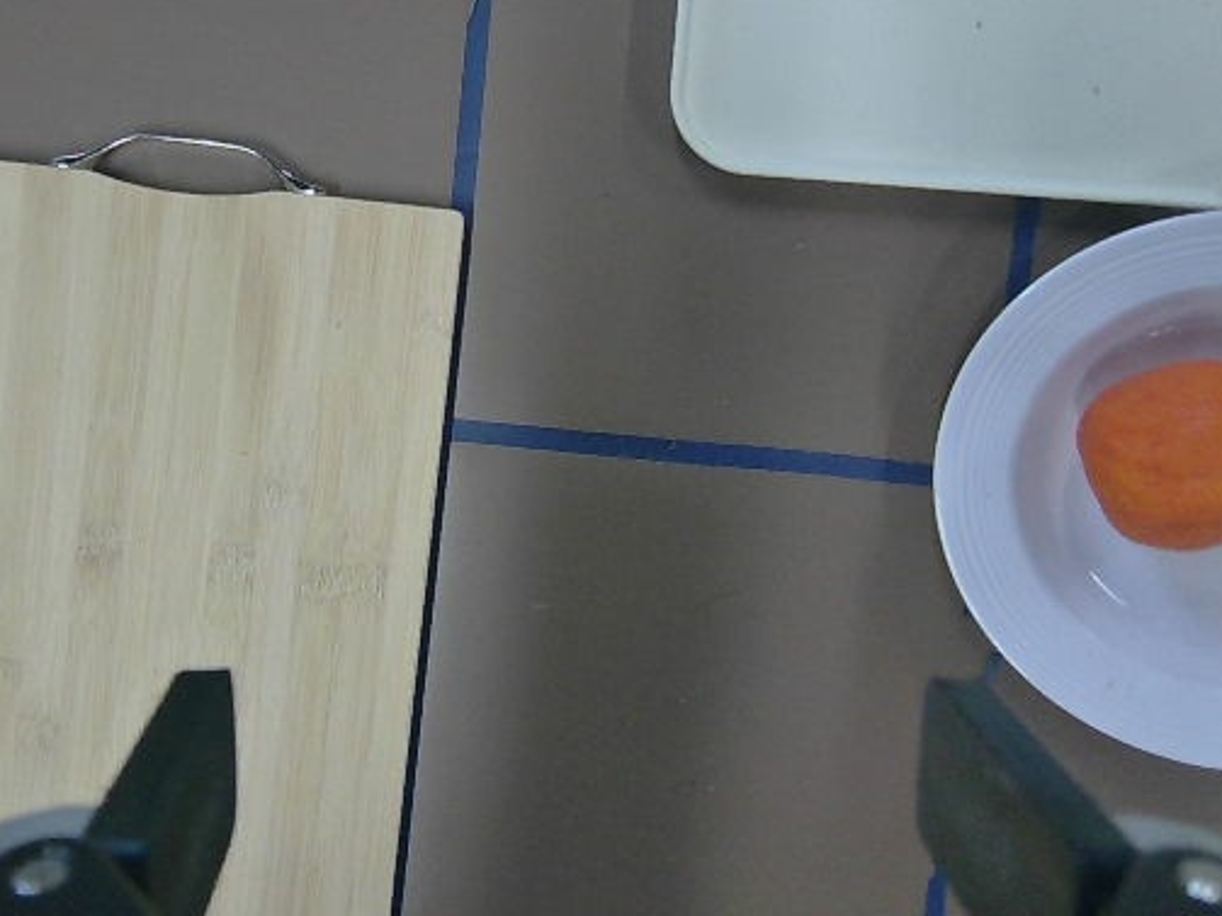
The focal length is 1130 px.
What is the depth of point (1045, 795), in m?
0.12
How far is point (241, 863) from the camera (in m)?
0.48
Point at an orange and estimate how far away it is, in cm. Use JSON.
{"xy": [1160, 431], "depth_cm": 44.4}
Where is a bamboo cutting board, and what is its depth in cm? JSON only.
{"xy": [161, 404], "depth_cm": 47.5}
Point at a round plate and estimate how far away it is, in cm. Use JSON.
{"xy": [1118, 625], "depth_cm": 48.0}
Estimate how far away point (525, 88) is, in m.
0.48
